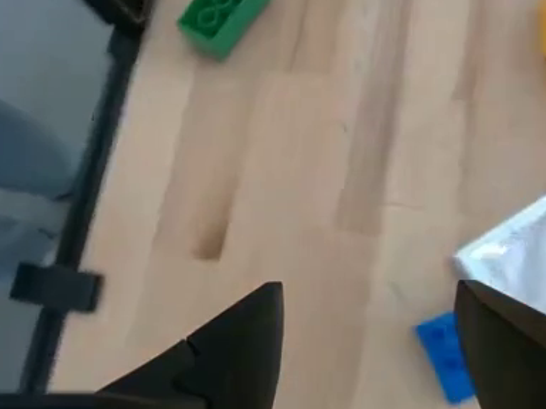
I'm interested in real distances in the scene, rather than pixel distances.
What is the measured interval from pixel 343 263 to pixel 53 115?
1.29 metres

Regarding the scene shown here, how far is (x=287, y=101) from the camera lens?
0.30 m

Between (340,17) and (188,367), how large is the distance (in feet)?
0.96

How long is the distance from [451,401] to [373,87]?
0.19m

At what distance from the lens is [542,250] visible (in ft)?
0.77

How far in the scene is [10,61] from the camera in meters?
1.43

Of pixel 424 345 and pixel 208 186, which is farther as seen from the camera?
pixel 208 186

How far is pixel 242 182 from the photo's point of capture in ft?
0.98

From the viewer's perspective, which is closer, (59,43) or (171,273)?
(171,273)

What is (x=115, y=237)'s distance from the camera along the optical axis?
309 mm

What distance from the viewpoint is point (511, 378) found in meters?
0.07

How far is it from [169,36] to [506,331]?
1.039 ft

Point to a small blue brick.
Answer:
(444, 357)

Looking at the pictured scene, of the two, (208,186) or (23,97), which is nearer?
(208,186)

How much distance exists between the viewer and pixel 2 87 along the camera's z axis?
55.56 inches

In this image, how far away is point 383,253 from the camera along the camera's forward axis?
0.27m

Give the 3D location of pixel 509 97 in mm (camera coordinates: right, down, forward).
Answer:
(148, -67, 274)

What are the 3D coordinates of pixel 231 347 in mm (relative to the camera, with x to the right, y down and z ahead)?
(-6, 22, 71)
